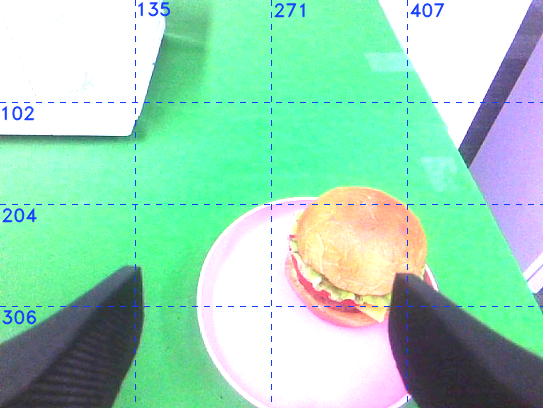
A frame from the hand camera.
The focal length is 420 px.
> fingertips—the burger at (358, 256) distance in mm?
212 mm
